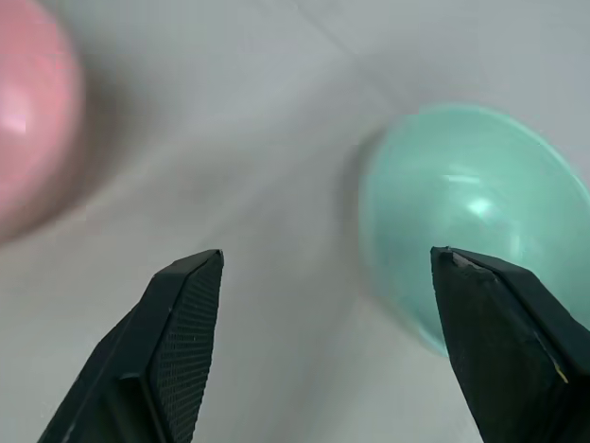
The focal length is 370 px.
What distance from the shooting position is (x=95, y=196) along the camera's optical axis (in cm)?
19.4

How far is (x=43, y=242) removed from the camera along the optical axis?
0.18 meters

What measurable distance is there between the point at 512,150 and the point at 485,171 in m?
0.02

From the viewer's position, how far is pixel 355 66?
0.902 feet

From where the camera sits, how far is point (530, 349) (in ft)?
0.20

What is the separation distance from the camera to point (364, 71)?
0.28 m

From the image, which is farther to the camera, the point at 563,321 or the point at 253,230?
the point at 253,230

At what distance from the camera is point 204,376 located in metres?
0.09

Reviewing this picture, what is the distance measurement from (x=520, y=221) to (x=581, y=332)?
0.695ft

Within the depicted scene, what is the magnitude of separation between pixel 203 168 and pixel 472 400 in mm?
180

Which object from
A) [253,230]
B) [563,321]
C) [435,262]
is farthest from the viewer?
[253,230]

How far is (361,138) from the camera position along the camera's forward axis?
25.5 centimetres

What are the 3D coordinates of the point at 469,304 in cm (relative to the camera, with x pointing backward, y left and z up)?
(-8.0, -3.8, -1.8)

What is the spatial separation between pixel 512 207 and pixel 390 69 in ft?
0.44

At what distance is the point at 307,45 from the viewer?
0.27 metres

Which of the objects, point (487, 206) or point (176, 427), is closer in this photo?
point (176, 427)

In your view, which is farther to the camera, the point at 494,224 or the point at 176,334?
the point at 494,224

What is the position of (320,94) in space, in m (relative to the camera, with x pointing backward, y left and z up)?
(-0.258, -0.017, 0.088)

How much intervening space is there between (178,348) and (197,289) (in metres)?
0.01

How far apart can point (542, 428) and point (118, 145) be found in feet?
0.70

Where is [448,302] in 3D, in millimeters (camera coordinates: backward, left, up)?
(-92, -38, -20)

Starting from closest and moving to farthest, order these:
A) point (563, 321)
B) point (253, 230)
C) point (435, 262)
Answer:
1. point (563, 321)
2. point (435, 262)
3. point (253, 230)

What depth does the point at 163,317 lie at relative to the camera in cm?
6.5
